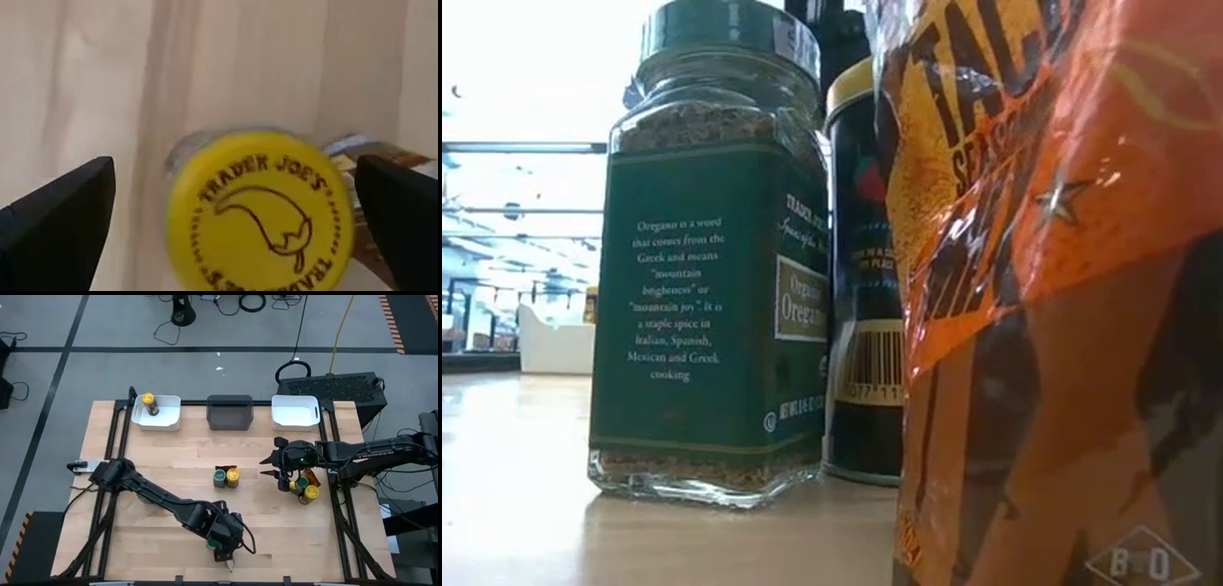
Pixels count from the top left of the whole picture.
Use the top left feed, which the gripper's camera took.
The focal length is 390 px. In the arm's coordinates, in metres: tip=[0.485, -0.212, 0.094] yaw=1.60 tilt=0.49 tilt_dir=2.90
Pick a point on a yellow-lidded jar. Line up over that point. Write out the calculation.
Yellow-lidded jar: pixel (260, 225)
Spot straight below the gripper: (230, 177)
Offset right in the image ≈ 0.004 m
Offset up in the image ≈ -0.011 m
Image right, in the arm's axes = (cos(yaw), sin(yaw)) = (cos(1.60), sin(1.60)) = (-0.029, 1.000)
Image up, in the arm's axes = (-sin(yaw), cos(yaw)) = (-1.000, -0.029)
Move = offset right × image right + offset up × image up = 0.004 × (-0.029, 1.000) + (-0.011) × (-1.000, -0.029) = (0.011, 0.004) m
New position = tip + move = (0.485, -0.212) + (0.011, 0.004) = (0.496, -0.208) m
Length of the move = √(0.011² + 0.004²) = 0.012 m
Lined up to begin with (within 0.02 m)? 0.012 < 0.02, so yes
